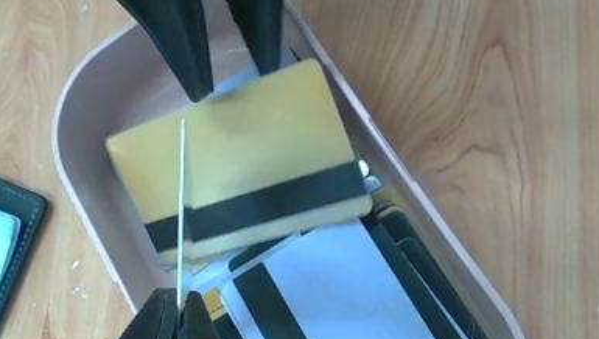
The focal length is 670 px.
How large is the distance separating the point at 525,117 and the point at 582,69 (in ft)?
0.084

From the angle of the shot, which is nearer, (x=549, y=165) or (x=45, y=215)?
(x=549, y=165)

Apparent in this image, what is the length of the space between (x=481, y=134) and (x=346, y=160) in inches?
2.41

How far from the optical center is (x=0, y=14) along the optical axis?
12.31 inches

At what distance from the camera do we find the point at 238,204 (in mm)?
227

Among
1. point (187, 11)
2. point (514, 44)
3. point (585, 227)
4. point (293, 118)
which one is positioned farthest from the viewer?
point (514, 44)

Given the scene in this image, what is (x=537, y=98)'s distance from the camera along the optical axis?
255 mm

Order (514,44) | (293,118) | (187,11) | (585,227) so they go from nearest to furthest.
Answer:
1. (187,11)
2. (293,118)
3. (585,227)
4. (514,44)

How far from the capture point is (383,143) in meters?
0.217

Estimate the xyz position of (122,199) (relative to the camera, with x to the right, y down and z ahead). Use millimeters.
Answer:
(-72, 12, 263)

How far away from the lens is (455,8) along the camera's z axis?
27.0cm

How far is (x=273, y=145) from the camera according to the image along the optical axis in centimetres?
22.2

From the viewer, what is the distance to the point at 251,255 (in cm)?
23.8

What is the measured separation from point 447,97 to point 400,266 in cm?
7.0

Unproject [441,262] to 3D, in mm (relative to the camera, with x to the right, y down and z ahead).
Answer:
(46, 31, 230)

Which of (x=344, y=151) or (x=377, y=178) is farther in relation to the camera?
(x=377, y=178)

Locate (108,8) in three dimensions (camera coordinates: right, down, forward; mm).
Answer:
(-87, -73, 301)

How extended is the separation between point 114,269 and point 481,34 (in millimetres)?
160

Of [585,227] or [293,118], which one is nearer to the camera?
[293,118]

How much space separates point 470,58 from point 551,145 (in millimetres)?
43

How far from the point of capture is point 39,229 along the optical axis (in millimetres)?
278

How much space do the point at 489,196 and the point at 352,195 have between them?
2.15 inches

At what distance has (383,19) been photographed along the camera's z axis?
0.275 meters
